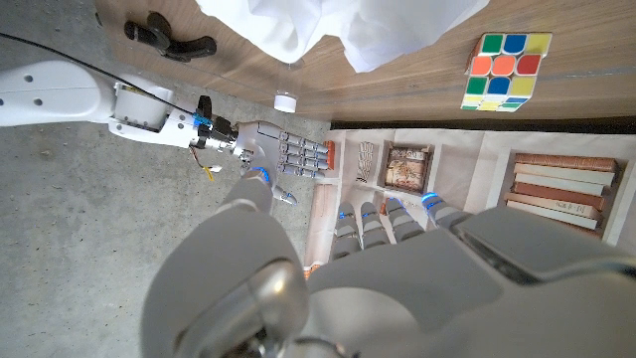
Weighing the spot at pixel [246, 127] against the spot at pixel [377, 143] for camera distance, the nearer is the spot at pixel [246, 127].
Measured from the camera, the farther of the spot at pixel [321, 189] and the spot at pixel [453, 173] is the spot at pixel [321, 189].
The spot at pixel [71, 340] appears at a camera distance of 668 millimetres.
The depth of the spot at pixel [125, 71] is 629 millimetres.
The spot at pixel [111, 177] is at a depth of 654 millimetres.
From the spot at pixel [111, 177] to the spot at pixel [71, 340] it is 474 millimetres.
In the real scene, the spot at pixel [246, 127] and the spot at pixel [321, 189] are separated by 519 millimetres, point to point.
